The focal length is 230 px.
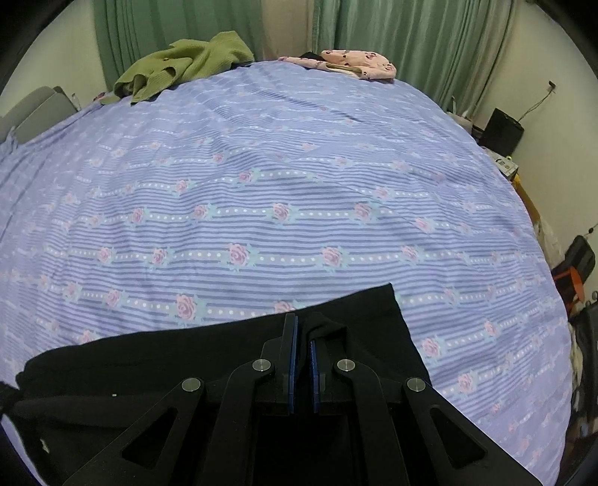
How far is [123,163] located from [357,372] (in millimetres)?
428

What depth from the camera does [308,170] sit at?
28.2 cm

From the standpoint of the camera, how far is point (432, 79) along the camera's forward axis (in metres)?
1.25

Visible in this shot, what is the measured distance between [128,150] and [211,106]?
0.667 feet

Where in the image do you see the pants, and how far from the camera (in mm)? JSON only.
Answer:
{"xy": [150, 359], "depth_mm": 146}

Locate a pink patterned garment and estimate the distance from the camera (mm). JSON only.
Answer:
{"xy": [355, 64], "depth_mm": 639}

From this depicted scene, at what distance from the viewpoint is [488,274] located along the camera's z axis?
0.766ft

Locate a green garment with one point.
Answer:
(187, 64)

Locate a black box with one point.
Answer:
(501, 131)

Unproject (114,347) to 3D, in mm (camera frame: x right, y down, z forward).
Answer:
(-168, 81, 144)

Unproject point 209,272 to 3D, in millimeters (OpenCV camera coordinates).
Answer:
(-85, 14, 201)

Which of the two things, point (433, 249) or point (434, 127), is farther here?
point (434, 127)

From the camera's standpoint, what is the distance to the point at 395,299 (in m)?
0.20

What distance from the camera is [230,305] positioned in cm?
18.8

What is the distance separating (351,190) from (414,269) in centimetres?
12.1

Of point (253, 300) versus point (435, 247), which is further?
point (435, 247)

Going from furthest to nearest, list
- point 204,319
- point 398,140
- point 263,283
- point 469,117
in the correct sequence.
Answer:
point 469,117, point 398,140, point 263,283, point 204,319

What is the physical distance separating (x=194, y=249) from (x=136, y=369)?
12.8cm

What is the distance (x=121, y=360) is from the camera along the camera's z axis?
139mm

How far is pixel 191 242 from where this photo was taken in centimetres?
21.5

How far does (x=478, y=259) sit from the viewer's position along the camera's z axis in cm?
24.3
